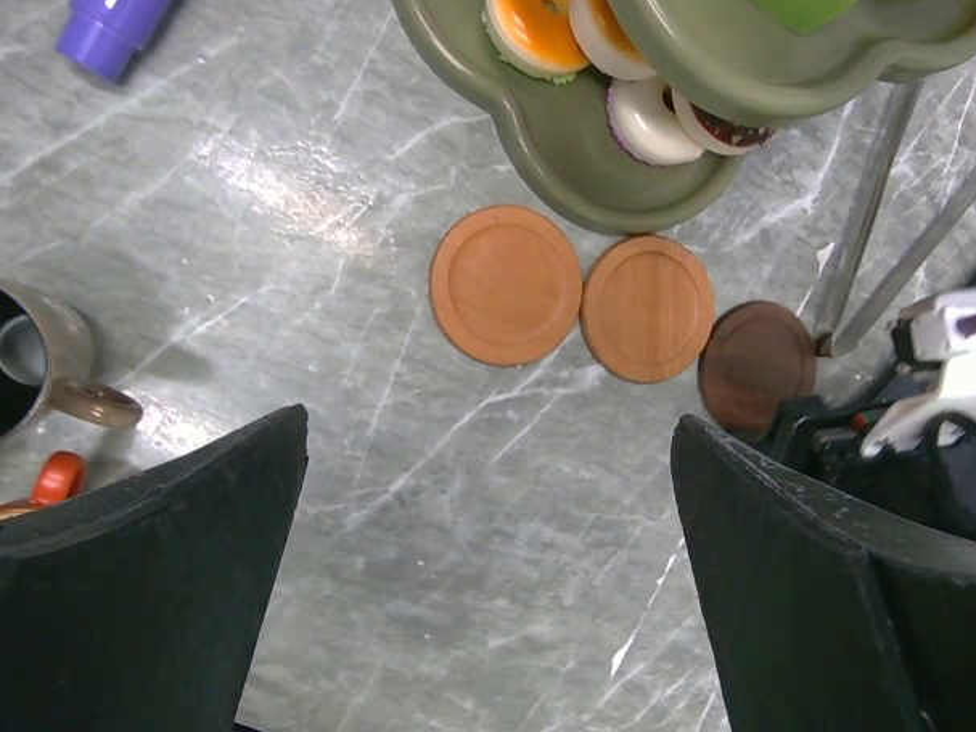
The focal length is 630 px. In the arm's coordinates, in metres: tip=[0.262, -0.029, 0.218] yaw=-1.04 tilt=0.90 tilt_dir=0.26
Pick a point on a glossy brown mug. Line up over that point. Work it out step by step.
Glossy brown mug: at (49, 353)
Going straight down, the gripper lands at: (379, 372)
Error right in the image ≈ -0.129 m
Error up in the image ≈ 0.012 m
Image right, in the arm's axes = (cos(yaw), sin(yaw)) = (cos(-1.04), sin(-1.04)) = (0.506, -0.862)
Image up, in the arm's axes = (-sin(yaw), cos(yaw)) = (0.862, 0.506)
Move = error right × image right + error up × image up = -0.129 × (0.506, -0.862) + 0.012 × (0.862, 0.506) = (-0.055, 0.117) m
Target = tip + move = (0.262, -0.029) + (-0.055, 0.117) = (0.207, 0.088) m
Length of the move = √((-0.055)² + 0.117²) = 0.129 m
Lined up before moving (within 0.02 m)? 0.129 ≥ 0.02, so no
